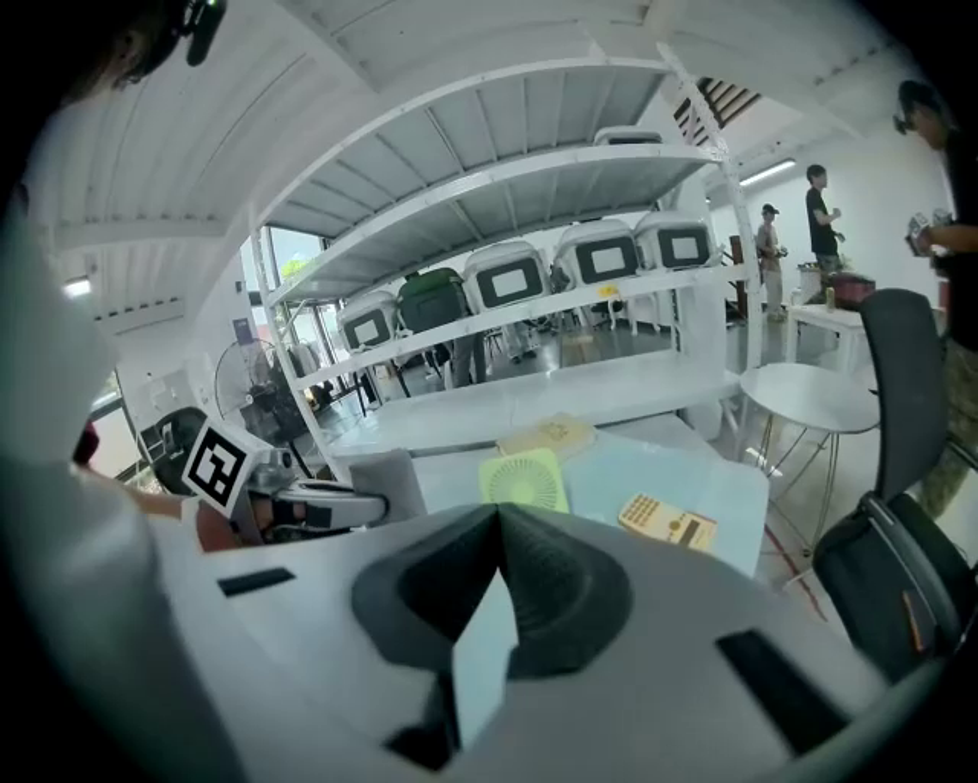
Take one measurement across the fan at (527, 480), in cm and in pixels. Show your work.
True size ≈ 14.1 cm
Edge pixels: (479, 480), (563, 480)
Size in the image = 563 - 479 = 84 px
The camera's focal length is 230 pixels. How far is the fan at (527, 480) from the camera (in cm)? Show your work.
Distance from the camera = focal length × true size / size in the image = 230 × 14.1 / 84 = 38.6 cm
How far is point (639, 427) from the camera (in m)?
1.309
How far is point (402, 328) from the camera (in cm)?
95.7
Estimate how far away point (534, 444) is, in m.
0.561
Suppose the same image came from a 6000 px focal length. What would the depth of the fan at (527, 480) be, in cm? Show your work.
Distance from the camera = focal length × true size / size in the image = 6000 × 14.1 / 84 = 1007.1 cm
